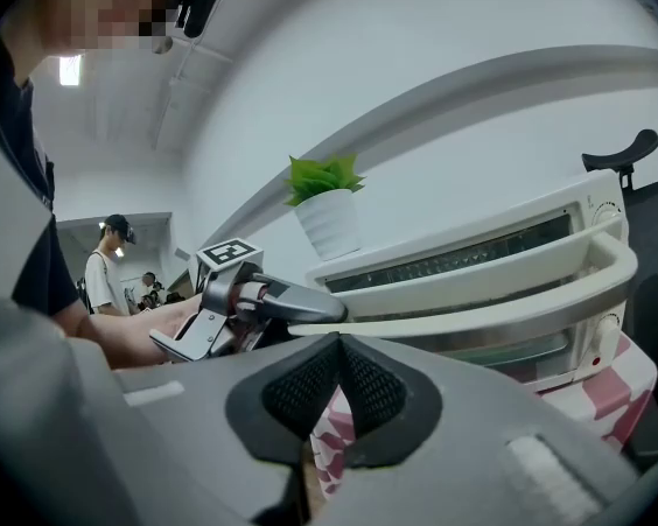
- Depth estimate for the spot at (x=267, y=137), please. A rough figure will do.
- 87 cm
- Depth estimate for the spot at (x=270, y=190), please. A rough figure will do.
- 105 cm
- Depth estimate for the spot at (x=490, y=162), please. A rough figure will do.
- 45 cm
- Depth estimate for the spot at (x=239, y=146), please. A rough figure will do.
- 105 cm
- Depth estimate for the spot at (x=296, y=126), please. A rough figure will do.
- 74 cm
- Depth estimate for the spot at (x=251, y=395), please. A rough figure will do.
- 5 cm
- I want to know how far the spot at (x=280, y=218) is from the camera. A rough figure will do.
- 115 cm
